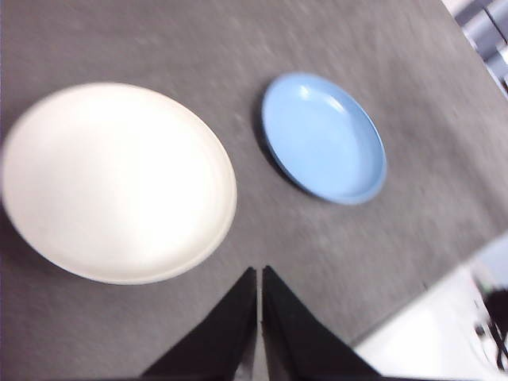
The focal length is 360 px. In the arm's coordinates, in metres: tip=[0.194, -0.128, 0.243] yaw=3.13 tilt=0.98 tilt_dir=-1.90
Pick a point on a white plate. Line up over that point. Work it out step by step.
White plate: at (117, 182)
Going straight down, the gripper lands at: (145, 359)
Gap right in the picture ≈ -0.053 m
Gap up in the picture ≈ 0.149 m
Picture right, in the arm's axes = (cos(yaw), sin(yaw)) = (cos(3.13), sin(3.13)) = (-1.000, 0.012)
Picture up, in the arm's axes = (-sin(yaw), cos(yaw)) = (-0.012, -1.000)
Move = gap right × picture right + gap up × picture up = -0.053 × (-1.000, 0.012) + 0.149 × (-0.012, -1.000) = (0.051, -0.150) m
New position = tip + move = (0.194, -0.128) + (0.051, -0.150) = (0.245, -0.278) m
Length of the move = √(0.051² + (-0.150)²) = 0.158 m
Already lined up (within 0.02 m)? 0.158 ≥ 0.02, so no
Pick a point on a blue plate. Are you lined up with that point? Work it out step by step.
Blue plate: at (325, 137)
Going straight down, the gripper lands at: (145, 359)
Gap right in the picture ≈ 0.202 m
Gap up in the picture ≈ 0.298 m
Picture right, in the arm's axes = (cos(yaw), sin(yaw)) = (cos(3.13), sin(3.13)) = (-1.000, 0.012)
Picture up, in the arm's axes = (-sin(yaw), cos(yaw)) = (-0.012, -1.000)
Move = gap right × picture right + gap up × picture up = 0.202 × (-1.000, 0.012) + 0.298 × (-0.012, -1.000) = (-0.206, -0.296) m
New position = tip + move = (0.194, -0.128) + (-0.206, -0.296) = (-0.012, -0.424) m
Length of the move = √((-0.206)² + (-0.296)²) = 0.361 m
Lined up (within 0.02 m)? 0.361 ≥ 0.02, so no
